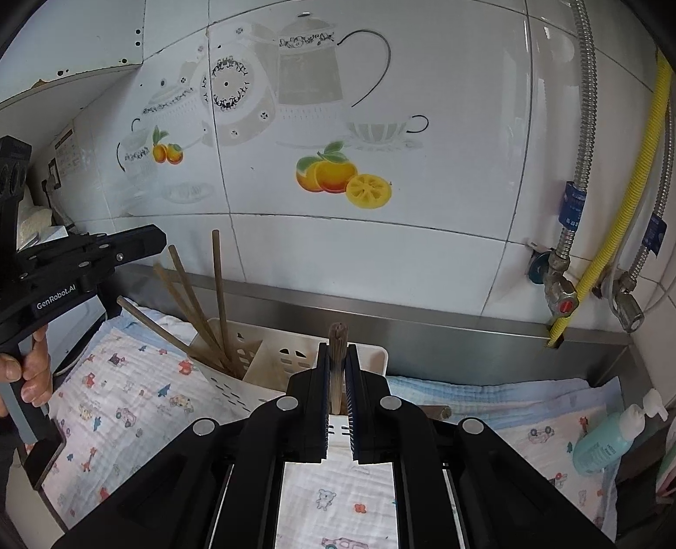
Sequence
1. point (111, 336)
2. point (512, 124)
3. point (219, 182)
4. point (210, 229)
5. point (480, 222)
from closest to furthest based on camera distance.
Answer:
point (512, 124) → point (480, 222) → point (219, 182) → point (210, 229) → point (111, 336)

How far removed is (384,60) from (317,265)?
0.24 m

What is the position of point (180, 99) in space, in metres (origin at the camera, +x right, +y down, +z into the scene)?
(-0.191, -0.219, 0.236)

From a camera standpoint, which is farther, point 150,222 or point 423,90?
point 150,222

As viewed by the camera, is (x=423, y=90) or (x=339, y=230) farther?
(x=339, y=230)

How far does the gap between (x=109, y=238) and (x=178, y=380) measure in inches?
12.54

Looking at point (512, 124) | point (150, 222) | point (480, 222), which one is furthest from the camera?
point (150, 222)

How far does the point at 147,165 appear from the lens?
0.990ft

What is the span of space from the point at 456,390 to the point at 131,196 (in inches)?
23.92

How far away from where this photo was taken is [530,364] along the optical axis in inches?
11.68

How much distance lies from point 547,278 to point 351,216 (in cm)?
22.3

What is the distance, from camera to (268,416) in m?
0.07

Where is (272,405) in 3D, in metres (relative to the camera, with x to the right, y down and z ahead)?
(-0.020, 0.040, 0.073)

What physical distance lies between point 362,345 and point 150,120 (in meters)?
0.40

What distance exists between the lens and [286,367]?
0.29m

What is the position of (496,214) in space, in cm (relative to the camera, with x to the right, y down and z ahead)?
(16.2, -6.3, 23.5)

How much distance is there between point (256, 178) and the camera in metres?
0.28

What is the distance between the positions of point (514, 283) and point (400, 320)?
0.15 meters

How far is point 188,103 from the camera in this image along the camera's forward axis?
238 millimetres

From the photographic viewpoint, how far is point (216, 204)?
316 mm

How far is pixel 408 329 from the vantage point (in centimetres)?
31.6

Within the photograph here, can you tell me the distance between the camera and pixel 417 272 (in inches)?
11.84

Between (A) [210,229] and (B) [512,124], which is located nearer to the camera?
(B) [512,124]
